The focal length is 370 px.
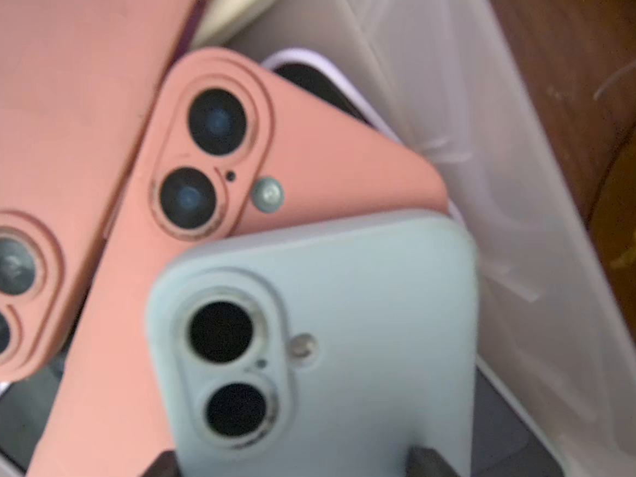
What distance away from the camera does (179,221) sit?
0.088 m

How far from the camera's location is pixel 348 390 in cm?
8.1

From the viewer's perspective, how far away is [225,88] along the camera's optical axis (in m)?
0.085

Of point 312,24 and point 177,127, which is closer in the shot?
point 177,127

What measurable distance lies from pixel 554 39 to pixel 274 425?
130 mm

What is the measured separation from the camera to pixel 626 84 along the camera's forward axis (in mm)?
126

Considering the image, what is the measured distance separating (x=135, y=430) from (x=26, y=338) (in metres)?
0.038

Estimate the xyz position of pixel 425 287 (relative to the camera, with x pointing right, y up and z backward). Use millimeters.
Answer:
(22, -10, -80)

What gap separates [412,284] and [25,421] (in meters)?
0.135

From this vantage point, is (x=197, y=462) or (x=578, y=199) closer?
(x=197, y=462)

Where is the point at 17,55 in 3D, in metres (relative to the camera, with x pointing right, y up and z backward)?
(-0.074, 0.042, -0.085)

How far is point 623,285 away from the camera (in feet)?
0.433

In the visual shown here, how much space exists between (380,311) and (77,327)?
0.088m

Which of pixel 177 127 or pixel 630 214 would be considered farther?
pixel 630 214

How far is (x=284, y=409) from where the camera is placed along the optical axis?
0.079 metres

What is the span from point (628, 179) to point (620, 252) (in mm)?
21

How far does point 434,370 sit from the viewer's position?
0.084 meters

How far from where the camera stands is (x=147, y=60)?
0.290ft

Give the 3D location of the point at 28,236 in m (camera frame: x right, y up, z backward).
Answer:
(-0.076, 0.001, -0.088)

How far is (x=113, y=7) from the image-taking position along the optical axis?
0.087 metres

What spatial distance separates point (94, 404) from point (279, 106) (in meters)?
0.091
